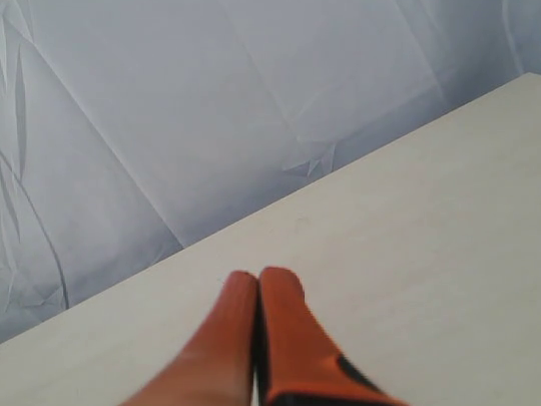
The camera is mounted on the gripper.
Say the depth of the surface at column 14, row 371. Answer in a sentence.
Seen from the camera, the surface at column 14, row 371 lies at a depth of 66.3 centimeters.
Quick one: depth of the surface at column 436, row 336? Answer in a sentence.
The distance between the camera and the surface at column 436, row 336 comes out to 37.9 centimeters.
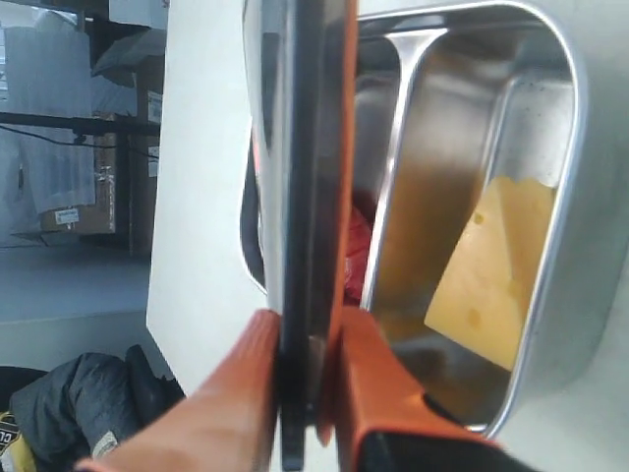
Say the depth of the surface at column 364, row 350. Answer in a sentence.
Seen from the camera, the surface at column 364, row 350 lies at a depth of 9.4 centimeters.
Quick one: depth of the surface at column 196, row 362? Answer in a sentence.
The distance between the camera and the surface at column 196, row 362 comes out to 60.9 centimeters.
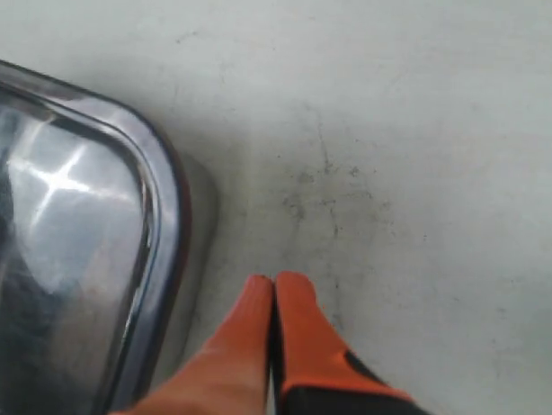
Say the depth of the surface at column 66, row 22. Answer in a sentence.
Seen from the camera, the surface at column 66, row 22 lies at a depth of 26.0 centimeters.
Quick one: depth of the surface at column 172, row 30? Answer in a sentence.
The distance between the camera and the surface at column 172, row 30 comes out to 22.5 centimeters.
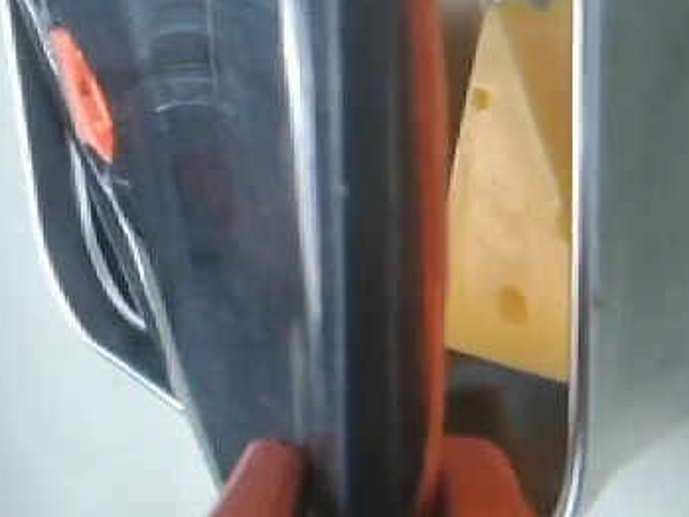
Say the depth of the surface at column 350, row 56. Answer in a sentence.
Seen from the camera, the surface at column 350, row 56 lies at a depth of 7.7 centimeters.
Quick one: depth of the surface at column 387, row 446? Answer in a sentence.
The distance between the camera and the surface at column 387, row 446 comes out to 8.8 centimeters.
